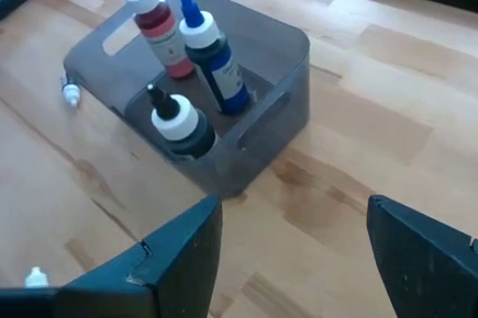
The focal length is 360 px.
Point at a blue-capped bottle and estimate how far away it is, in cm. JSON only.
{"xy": [208, 49], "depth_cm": 27.6}
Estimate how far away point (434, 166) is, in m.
0.277
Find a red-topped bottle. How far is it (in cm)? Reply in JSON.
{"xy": [154, 18], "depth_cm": 32.1}
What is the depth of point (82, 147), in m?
0.371
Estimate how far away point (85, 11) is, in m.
0.505
